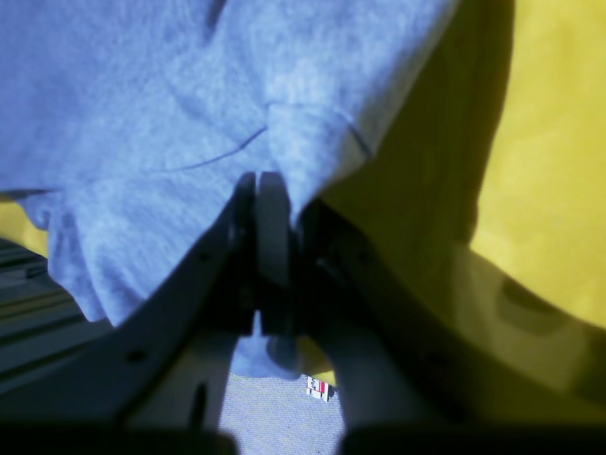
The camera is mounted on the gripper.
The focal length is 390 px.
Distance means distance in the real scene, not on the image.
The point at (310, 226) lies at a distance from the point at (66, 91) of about 193 millimetres.
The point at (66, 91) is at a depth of 212 millimetres.
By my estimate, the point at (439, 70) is 138 millimetres from the camera.
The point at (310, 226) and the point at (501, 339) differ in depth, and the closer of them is the point at (310, 226).
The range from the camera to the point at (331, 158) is 103 millimetres.
